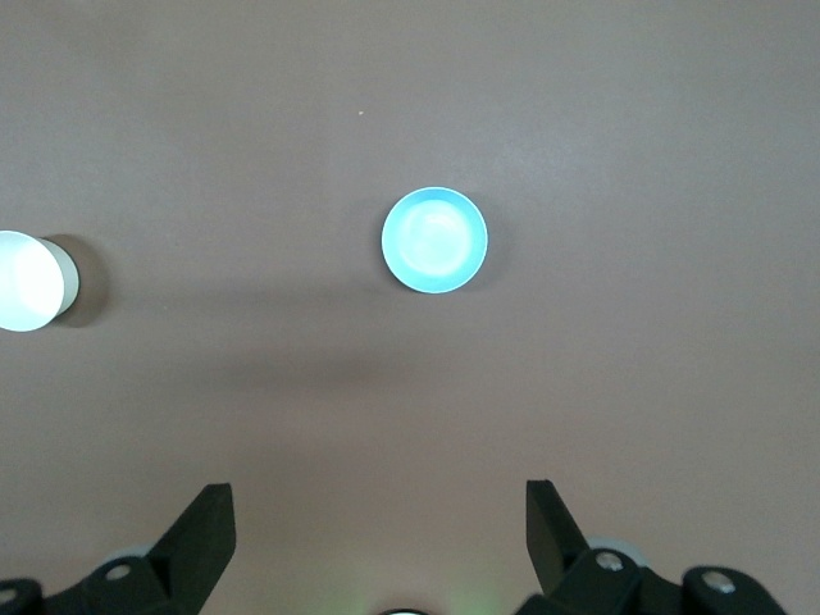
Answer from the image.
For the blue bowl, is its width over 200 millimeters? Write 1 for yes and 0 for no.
0
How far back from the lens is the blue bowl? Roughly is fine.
596 millimeters
